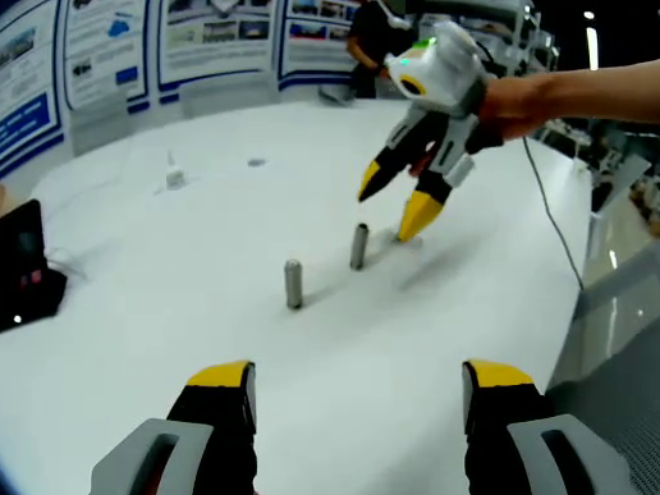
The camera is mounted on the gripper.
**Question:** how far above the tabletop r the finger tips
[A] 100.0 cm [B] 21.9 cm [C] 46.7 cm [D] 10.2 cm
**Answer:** [D] 10.2 cm

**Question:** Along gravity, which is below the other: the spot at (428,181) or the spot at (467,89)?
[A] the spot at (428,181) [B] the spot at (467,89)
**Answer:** [A] the spot at (428,181)

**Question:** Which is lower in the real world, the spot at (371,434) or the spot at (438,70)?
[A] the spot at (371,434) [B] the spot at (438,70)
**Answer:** [A] the spot at (371,434)

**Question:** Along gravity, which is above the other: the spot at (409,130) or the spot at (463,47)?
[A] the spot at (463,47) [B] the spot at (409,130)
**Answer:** [A] the spot at (463,47)

